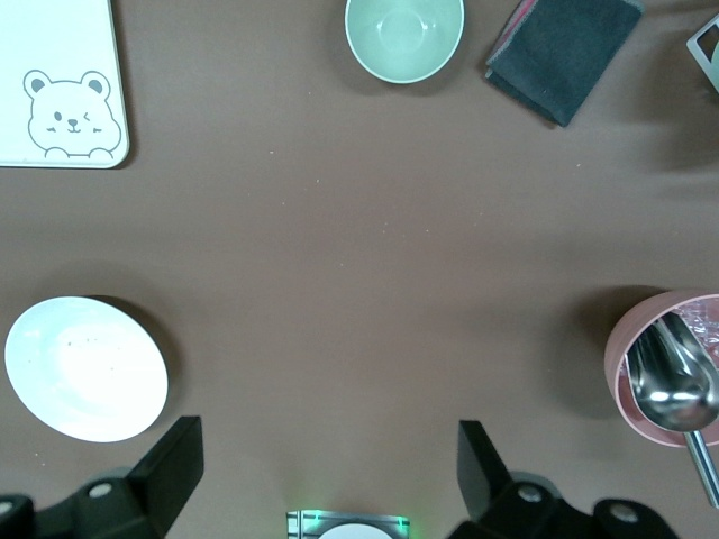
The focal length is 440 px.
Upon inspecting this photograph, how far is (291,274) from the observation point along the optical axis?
1.896ft

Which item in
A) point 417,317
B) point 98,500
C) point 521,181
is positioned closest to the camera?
point 98,500

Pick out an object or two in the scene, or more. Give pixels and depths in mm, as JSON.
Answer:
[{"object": "plate", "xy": [87, 368], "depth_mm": 624}]

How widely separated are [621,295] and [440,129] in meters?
0.323

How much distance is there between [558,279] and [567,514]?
0.507 meters

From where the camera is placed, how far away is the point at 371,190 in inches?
21.32

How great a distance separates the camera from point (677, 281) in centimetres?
55.8

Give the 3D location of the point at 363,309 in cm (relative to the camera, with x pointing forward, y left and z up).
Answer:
(58.8, -0.1, -5.1)

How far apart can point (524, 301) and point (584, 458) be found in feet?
0.905

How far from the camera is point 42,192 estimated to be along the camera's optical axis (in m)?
0.560

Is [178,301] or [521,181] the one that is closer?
[521,181]

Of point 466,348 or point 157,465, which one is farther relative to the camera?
point 466,348

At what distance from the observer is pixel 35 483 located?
0.701 meters

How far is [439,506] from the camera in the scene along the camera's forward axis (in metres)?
0.681

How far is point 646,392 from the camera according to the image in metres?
0.535

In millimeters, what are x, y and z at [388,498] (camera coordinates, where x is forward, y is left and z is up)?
(679, -40, -357)

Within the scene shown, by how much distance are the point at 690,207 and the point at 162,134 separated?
0.657 m

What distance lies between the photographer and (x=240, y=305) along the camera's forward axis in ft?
1.950
